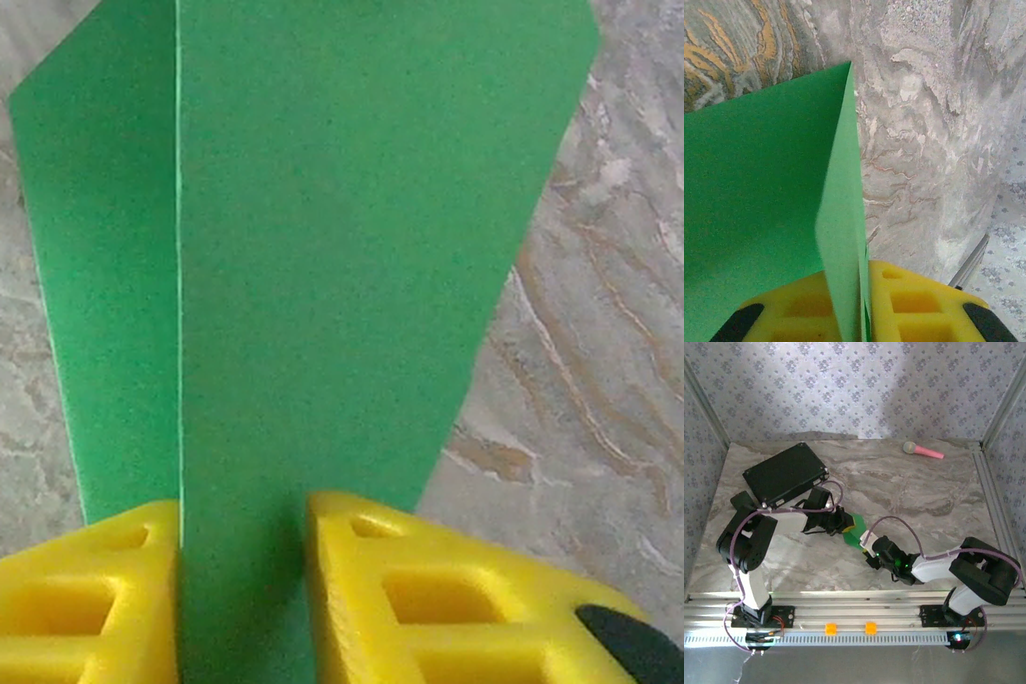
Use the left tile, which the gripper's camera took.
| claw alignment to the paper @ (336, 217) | right by 0.5 inches, up by 1.3 inches |
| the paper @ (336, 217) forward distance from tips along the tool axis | 1.0 inches |
